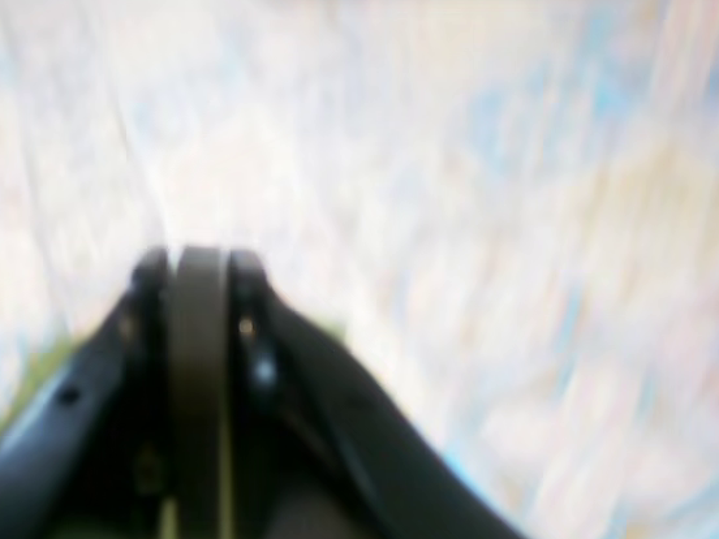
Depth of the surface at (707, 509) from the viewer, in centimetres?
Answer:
29.3 cm
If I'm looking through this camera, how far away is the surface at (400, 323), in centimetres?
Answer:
36.0 cm
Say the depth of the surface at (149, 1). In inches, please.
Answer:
22.6 in
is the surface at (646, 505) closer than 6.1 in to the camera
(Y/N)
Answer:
N
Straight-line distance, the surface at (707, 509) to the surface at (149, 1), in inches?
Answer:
20.2 in
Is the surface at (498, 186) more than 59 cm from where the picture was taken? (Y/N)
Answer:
N
